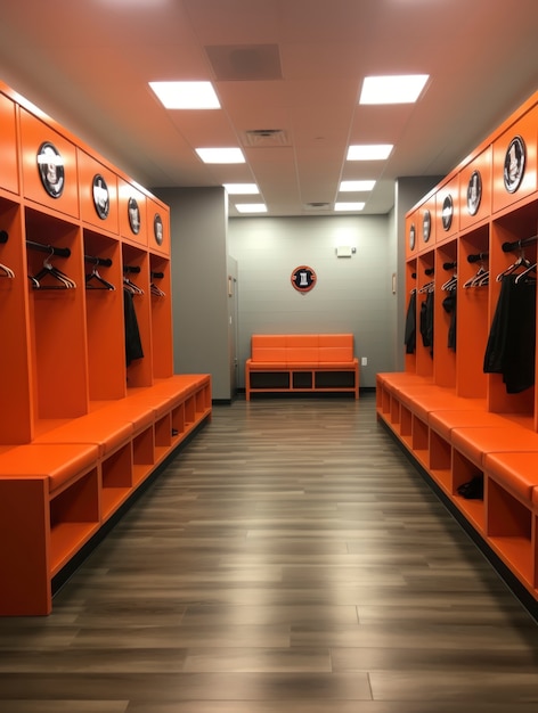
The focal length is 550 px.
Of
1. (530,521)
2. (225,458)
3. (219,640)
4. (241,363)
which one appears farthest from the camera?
(241,363)

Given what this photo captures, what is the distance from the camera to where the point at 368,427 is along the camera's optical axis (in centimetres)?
619

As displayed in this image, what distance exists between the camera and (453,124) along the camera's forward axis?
5121mm

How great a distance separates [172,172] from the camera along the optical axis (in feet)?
22.2

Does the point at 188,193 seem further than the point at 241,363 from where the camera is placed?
No

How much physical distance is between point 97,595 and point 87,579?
182 mm

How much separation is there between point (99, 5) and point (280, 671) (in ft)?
11.2

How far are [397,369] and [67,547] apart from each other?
5708mm

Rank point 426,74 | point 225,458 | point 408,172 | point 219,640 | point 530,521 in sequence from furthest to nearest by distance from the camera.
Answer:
point 408,172
point 225,458
point 426,74
point 530,521
point 219,640

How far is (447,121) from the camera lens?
5023 mm

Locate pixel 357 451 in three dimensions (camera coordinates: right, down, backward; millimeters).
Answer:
(808, 871, -5074)

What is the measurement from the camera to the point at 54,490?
232 cm

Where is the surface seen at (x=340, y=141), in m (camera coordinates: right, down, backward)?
(0.71, -2.13, -5.51)

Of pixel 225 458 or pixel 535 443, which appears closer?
pixel 535 443

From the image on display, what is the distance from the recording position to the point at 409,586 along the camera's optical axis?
2512 millimetres

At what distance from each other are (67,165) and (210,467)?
2525 millimetres

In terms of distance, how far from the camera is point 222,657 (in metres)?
1.98

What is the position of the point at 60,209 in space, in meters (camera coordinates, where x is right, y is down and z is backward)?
(-1.25, -0.89, -3.33)

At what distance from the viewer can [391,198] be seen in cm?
828

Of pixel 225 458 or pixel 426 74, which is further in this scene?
pixel 225 458

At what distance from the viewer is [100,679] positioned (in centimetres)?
187

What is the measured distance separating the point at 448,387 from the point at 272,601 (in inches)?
125

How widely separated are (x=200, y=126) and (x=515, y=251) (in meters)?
3.04
